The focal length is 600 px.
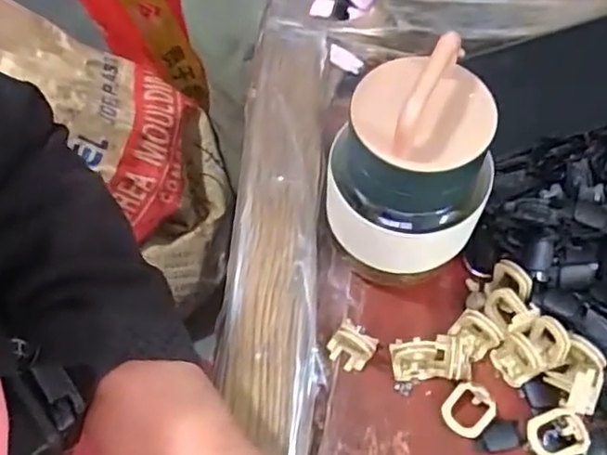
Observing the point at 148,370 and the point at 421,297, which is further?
the point at 421,297

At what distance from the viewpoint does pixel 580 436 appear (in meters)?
0.27

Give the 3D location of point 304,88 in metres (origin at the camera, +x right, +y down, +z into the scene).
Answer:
(0.001, -0.088, 0.382)

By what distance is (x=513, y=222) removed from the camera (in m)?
0.32

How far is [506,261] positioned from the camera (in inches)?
12.33

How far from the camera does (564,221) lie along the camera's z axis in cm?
31.3

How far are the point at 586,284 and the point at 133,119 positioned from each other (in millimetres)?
620

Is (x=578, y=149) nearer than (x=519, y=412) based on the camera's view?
No

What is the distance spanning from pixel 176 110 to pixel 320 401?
0.60 metres

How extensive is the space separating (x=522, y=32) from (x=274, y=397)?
267 millimetres

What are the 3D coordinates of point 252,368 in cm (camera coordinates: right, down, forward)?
(-2.5, 6.9, 29.4)

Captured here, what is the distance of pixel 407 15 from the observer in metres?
0.39

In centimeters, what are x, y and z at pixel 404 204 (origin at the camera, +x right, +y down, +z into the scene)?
(4.4, -1.0, 26.2)

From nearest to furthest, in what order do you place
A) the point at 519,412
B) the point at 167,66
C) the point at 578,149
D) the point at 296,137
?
the point at 519,412 < the point at 578,149 < the point at 296,137 < the point at 167,66

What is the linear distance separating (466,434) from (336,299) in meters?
0.09

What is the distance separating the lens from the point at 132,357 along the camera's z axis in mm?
233

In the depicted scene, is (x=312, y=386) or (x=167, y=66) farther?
(x=167, y=66)

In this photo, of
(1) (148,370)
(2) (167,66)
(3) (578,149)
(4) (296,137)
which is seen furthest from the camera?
(2) (167,66)

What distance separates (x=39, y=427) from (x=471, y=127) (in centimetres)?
20.4

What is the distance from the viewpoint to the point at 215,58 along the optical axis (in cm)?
67.0

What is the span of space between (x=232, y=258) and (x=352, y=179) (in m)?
0.10

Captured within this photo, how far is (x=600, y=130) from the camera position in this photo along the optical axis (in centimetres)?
33.0

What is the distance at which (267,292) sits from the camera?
0.31 meters
